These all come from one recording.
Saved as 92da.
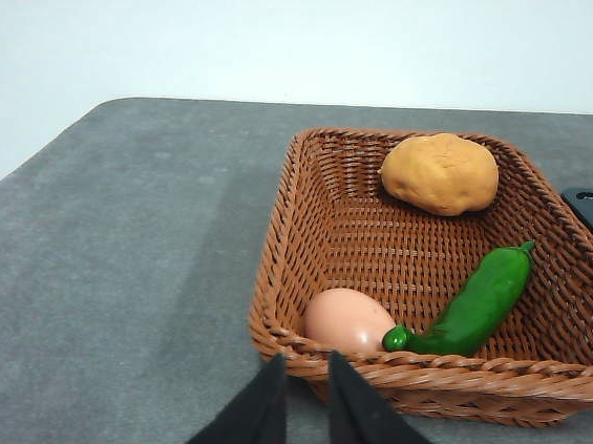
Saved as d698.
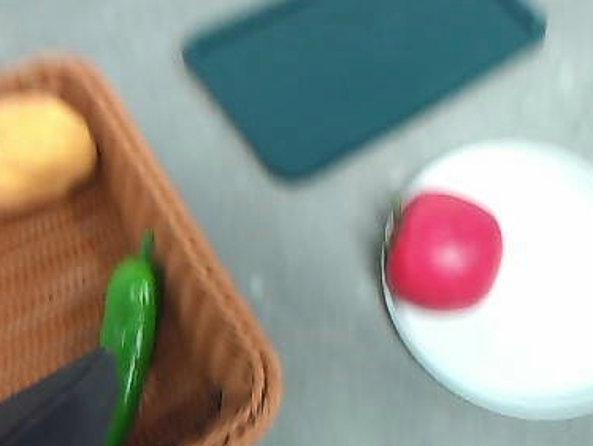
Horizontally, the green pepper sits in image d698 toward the left.
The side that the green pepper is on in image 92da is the right.
